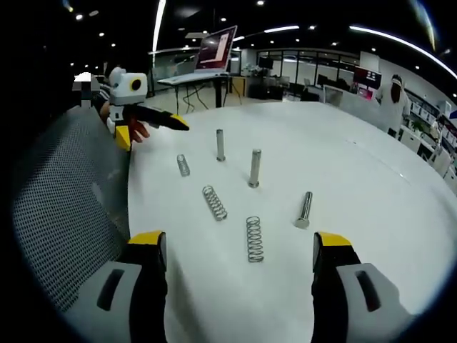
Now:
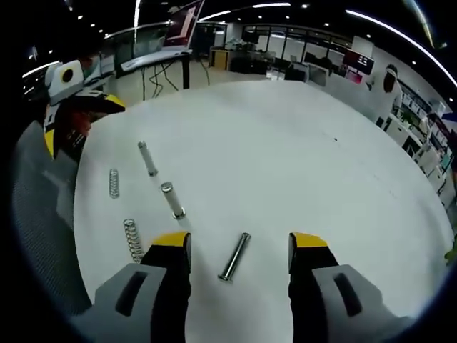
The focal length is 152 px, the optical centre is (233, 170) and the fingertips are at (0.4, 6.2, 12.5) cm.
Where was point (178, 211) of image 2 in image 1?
[255, 179]
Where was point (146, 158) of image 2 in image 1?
[219, 144]
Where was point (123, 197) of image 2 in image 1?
[192, 176]
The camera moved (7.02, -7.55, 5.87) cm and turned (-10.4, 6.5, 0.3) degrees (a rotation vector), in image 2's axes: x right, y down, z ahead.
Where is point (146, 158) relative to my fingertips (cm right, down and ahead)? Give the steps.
Same point in image 1: (219, 144)
Lens distortion: too large to triangulate
Estimated depth ≈ 18.8 cm
Right of the camera ≈ -12.4 cm
Down from the camera ≈ -1.6 cm
Offset = (right, down, depth) − fingertips = (-12.4, -1.6, 18.8) − (0.4, 6.2, 12.5) = (-12.8, -7.8, 6.3) cm
Between the fingers? no
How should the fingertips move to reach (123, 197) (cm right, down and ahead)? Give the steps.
Same point in image 1: (192, 176)
Lens distortion: too large to triangulate
Estimated depth ≈ 17.9 cm
Right of the camera ≈ -16.5 cm
Down from the camera ≈ 4.1 cm
Offset = (right, down, depth) − fingertips = (-16.5, 4.1, 17.9) − (0.4, 6.2, 12.5) = (-16.9, -2.1, 5.4) cm
Between the fingers? no
